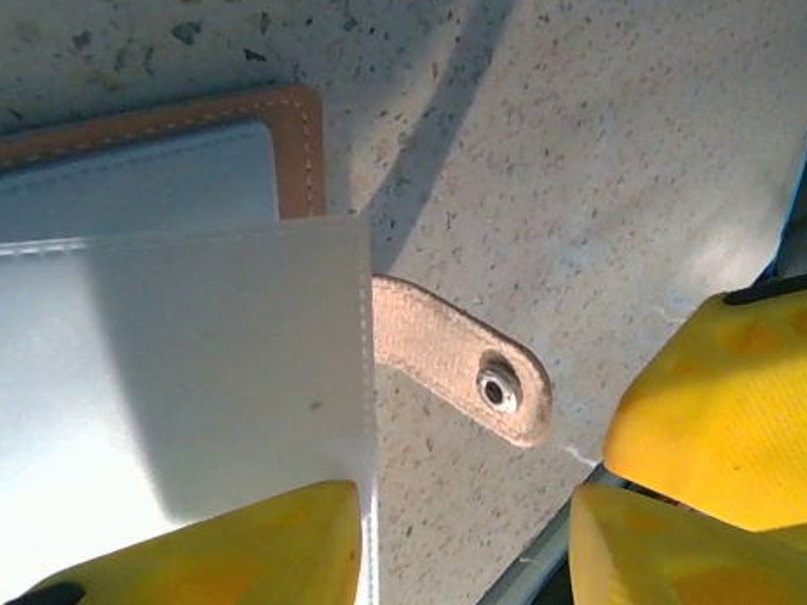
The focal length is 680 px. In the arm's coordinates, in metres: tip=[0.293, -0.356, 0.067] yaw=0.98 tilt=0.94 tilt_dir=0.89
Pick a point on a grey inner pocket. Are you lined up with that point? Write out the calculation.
Grey inner pocket: pixel (124, 375)
Where the gripper would land if lowered vertically: (251, 386)
Offset right in the picture ≈ -0.019 m
Offset up in the picture ≈ 0.014 m
Picture right, in the arm's axes = (cos(yaw), sin(yaw)) = (cos(0.98), sin(0.98)) = (0.557, 0.830)
Picture up, in the arm's axes = (-sin(yaw), cos(yaw)) = (-0.830, 0.557)
Move = offset right · picture right + offset up · picture up = -0.019 · (0.557, 0.830) + 0.014 · (-0.830, 0.557) = (-0.022, -0.008) m
New position = tip + move = (0.293, -0.356) + (-0.022, -0.008) = (0.271, -0.364) m
Distance to move = √((-0.022)² + (-0.008)²) = 0.023 m
Lined up (within 0.02 m)? 0.023 ≥ 0.02, so no
